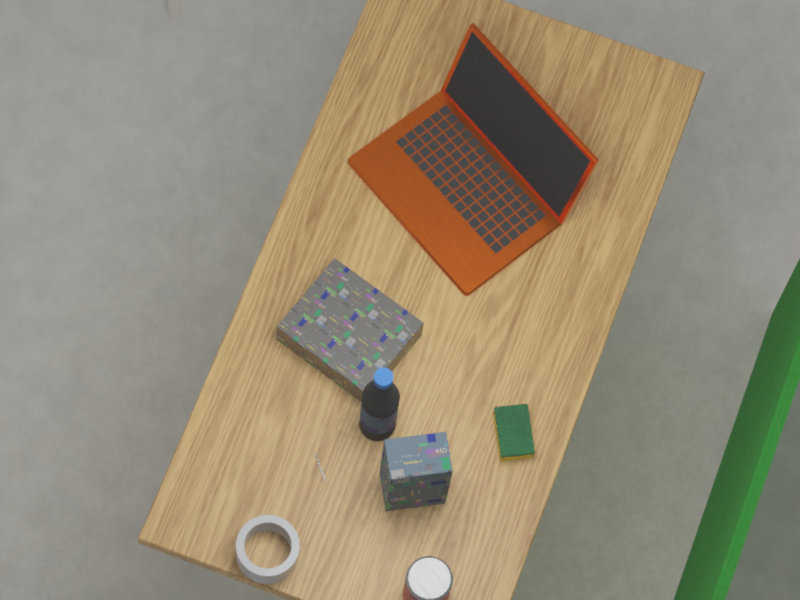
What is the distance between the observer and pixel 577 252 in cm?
456.2

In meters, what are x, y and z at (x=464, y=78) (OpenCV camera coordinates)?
(0.109, -0.374, 4.573)

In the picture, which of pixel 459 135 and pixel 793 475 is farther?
pixel 793 475

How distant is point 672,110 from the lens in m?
4.667

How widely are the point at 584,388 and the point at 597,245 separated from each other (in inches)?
10.14

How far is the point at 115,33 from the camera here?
18.649ft

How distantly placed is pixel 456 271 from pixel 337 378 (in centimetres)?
28.1

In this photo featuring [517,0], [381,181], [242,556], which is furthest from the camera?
[517,0]

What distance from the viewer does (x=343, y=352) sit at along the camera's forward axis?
4.412 metres

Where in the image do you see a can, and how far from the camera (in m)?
[428,580], 4.228 m

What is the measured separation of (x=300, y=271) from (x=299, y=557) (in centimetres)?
49.4

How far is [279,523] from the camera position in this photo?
14.154ft

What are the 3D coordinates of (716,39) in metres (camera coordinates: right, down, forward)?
(0.672, -0.553, 5.751)

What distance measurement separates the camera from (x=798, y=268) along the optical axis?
16.913 feet

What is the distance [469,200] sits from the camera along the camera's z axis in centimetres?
457.3

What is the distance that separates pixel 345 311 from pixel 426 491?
340 millimetres

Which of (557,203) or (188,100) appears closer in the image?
(557,203)

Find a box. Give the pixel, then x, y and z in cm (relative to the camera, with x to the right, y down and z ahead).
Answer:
[415,471], at (2.4, 26.8, 422.6)

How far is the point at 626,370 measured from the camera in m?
5.468
